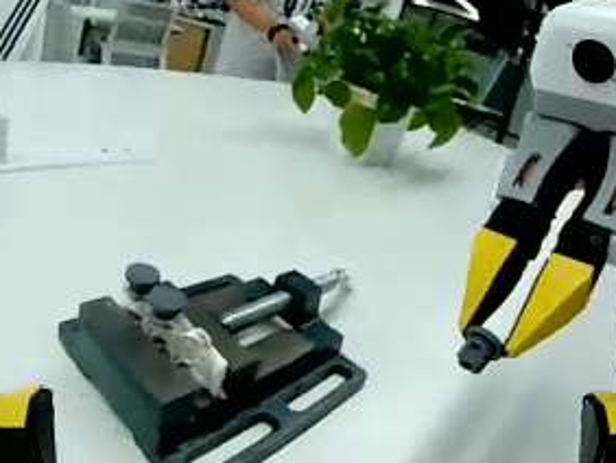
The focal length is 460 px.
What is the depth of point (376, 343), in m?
0.334
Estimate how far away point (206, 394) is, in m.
0.206
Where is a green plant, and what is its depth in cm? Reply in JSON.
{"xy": [411, 64], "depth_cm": 75.6}
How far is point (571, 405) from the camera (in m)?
0.310
